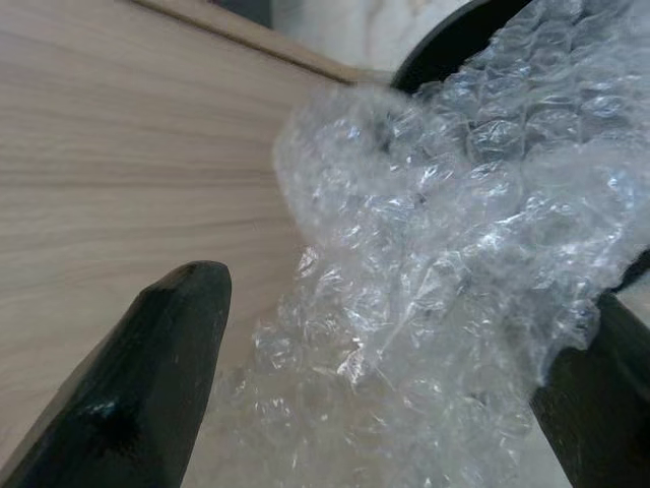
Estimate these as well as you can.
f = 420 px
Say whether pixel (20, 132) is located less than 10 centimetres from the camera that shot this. No
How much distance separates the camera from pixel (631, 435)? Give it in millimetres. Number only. 61
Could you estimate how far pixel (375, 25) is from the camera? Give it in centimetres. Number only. 77.4
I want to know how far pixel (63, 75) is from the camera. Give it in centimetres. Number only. 23.5
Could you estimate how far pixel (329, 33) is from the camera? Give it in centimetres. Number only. 82.5
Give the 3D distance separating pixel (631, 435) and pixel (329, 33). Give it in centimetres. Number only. 88.7
